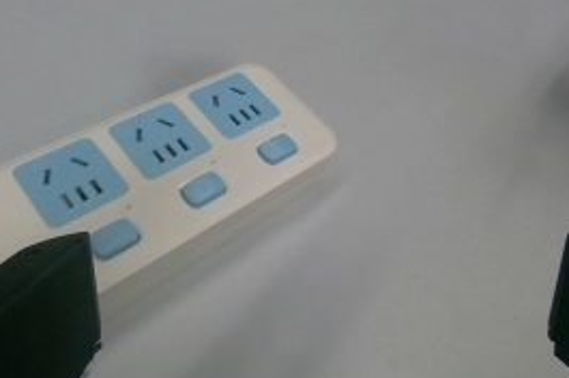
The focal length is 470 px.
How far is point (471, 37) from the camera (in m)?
0.353
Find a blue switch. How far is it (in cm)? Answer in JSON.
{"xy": [207, 187], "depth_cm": 19.9}
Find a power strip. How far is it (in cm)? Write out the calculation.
Location: (155, 181)
Edges: (105, 120), (171, 272)
Apparent span = sqrt((171 - 105)^2 + (272 - 120)^2) = 166 px
Physical span ≈ 7.4 cm
Distance from the camera = focal length * physical span / apparent span = 470 * 7.4 / 166 = 21.0 cm
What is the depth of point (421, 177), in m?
0.267
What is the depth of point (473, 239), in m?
0.250
